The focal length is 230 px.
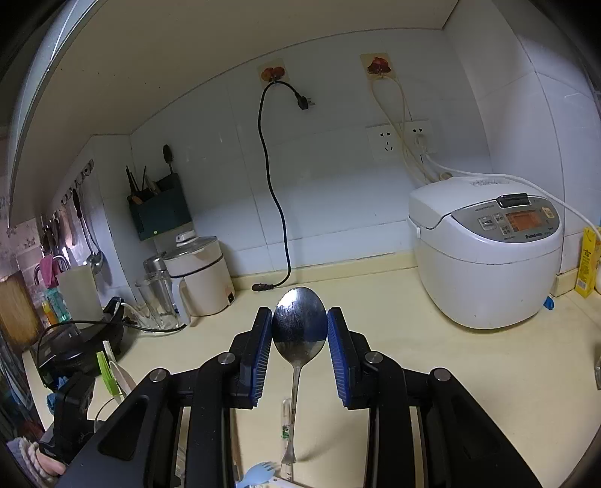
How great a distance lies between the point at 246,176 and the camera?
58.9 cm

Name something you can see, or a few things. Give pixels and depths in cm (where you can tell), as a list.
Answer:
- loose black plug [263, 287]: 65.9 cm
- white rice cooker [485, 255]: 20.4 cm
- cream kettle [199, 278]: 54.3 cm
- glass jug [158, 300]
- black appliance [75, 349]
- metal spoon [299, 329]: 11.2 cm

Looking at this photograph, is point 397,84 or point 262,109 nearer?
point 397,84

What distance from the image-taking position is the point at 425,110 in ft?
1.377

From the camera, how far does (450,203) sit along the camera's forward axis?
10.29 inches

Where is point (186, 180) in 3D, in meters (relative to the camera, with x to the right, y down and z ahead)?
(-0.342, -0.236, 0.633)

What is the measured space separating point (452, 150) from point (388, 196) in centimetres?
21.7

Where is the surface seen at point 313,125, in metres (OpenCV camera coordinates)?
(0.040, -0.322, 0.504)

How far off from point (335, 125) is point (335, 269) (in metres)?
0.371

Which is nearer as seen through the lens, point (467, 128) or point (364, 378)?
point (364, 378)

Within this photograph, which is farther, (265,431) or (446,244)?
(446,244)

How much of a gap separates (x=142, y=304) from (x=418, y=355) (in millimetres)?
656

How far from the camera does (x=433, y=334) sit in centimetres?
30.8

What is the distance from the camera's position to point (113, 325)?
17.42 inches

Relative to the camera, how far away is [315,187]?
55.9 centimetres

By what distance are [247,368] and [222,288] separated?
0.559 meters

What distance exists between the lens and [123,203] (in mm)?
613

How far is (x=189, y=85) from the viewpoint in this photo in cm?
49.3
